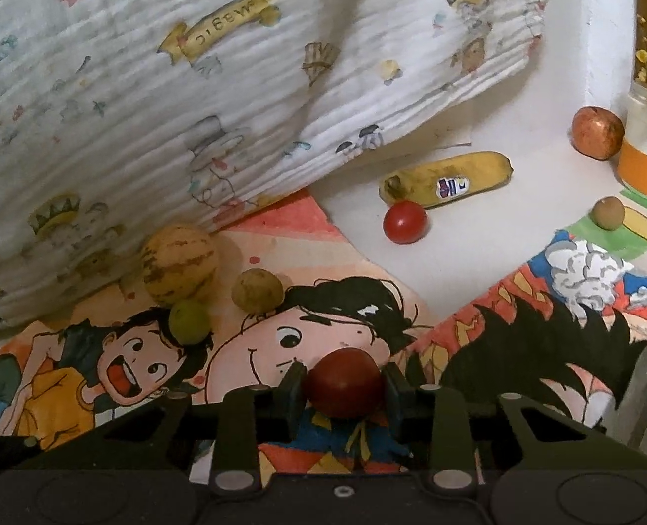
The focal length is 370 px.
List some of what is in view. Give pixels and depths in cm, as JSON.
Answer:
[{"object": "dark red tomato", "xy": [343, 383], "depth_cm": 12.5}]

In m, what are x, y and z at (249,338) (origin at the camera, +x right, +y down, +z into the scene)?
(-0.042, 0.042, 0.204)

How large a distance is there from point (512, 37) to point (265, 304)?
0.288 meters

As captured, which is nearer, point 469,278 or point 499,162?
point 469,278

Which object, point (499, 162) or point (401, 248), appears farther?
point (499, 162)

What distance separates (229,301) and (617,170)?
384 mm

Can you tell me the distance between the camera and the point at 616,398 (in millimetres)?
130

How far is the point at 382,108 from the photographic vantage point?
24.1 centimetres

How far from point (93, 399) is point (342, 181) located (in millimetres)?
232

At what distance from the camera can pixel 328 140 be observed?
242 mm

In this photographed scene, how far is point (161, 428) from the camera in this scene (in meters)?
0.069

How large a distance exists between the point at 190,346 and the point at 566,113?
457 mm

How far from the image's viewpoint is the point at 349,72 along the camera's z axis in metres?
0.225

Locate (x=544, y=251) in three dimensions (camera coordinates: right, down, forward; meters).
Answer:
(0.149, -0.010, 0.222)

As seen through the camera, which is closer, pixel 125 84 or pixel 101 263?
pixel 125 84

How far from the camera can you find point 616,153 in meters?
0.312

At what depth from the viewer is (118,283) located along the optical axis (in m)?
0.242

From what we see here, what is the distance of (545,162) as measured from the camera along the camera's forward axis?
322mm
